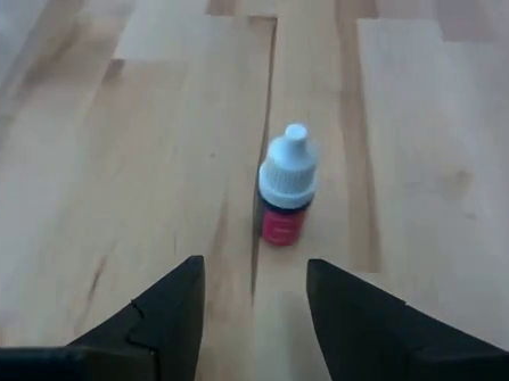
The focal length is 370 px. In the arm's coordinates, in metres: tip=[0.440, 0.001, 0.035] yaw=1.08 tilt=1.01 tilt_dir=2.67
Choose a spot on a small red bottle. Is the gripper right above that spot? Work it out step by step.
Small red bottle: pixel (288, 187)
Going straight down, the gripper lands at: (255, 299)
Offset right in the image ~ 0.010 m
Offset up in the image ~ 0.019 m
Image right, in the arm's axes = (cos(yaw), sin(yaw)) = (cos(1.08), sin(1.08)) = (0.471, 0.882)
Image up, in the arm's axes = (-sin(yaw), cos(yaw)) = (-0.882, 0.471)
Move = offset right * image right + offset up * image up = 0.010 * (0.471, 0.882) + 0.019 * (-0.882, 0.471) = (-0.012, 0.018) m
New position = tip + move = (0.440, 0.001) + (-0.012, 0.018) = (0.428, 0.019) m
Distance to move = sqrt((-0.012)**2 + 0.018**2) = 0.022 m
Lined up (within 0.02 m)? 0.022 >= 0.02, so no
